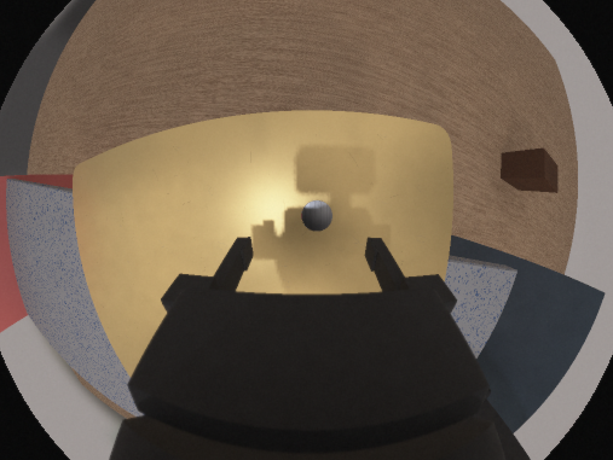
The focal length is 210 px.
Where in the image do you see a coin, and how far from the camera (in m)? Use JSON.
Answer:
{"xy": [317, 215], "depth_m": 0.151}

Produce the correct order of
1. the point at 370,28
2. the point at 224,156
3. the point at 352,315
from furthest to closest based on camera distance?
the point at 370,28 → the point at 224,156 → the point at 352,315

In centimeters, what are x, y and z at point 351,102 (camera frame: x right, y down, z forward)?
(25.4, -72.9, 99.1)

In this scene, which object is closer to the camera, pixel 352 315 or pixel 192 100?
pixel 352 315

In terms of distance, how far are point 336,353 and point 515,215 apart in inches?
85.12

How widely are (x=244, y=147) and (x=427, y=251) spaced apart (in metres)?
0.176

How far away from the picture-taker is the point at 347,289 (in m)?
0.163

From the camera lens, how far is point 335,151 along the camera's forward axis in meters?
0.145

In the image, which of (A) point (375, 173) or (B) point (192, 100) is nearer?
(A) point (375, 173)

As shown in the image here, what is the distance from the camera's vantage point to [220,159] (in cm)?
14.3

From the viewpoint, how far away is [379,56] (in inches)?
36.60

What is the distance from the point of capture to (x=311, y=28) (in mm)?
883

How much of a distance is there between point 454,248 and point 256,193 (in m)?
0.674

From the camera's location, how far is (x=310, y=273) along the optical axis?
0.525 ft

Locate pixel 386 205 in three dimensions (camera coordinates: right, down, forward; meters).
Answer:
(0.063, -0.019, 0.153)

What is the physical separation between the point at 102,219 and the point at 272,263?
20.3 centimetres

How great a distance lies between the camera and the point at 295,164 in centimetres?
14.6

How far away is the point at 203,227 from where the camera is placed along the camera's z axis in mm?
152
